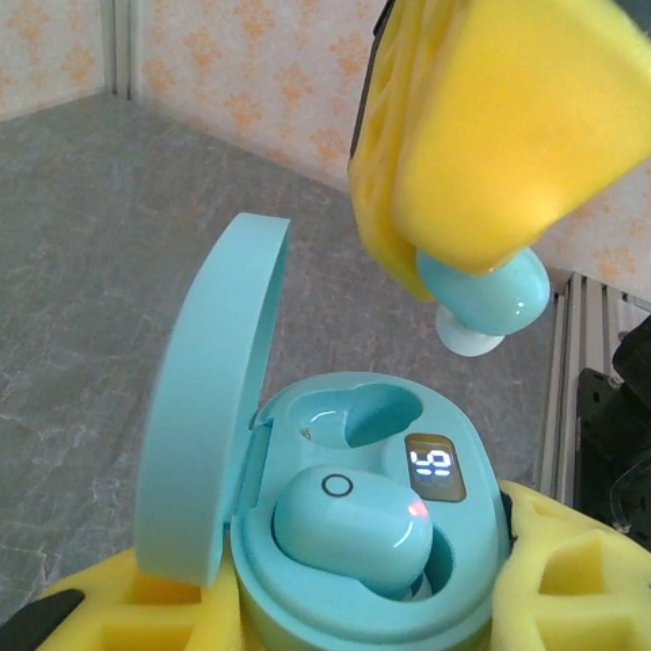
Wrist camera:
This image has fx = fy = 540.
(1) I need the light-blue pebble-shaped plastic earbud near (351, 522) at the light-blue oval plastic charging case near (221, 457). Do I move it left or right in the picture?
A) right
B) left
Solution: B
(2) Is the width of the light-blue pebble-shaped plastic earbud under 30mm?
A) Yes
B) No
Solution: A
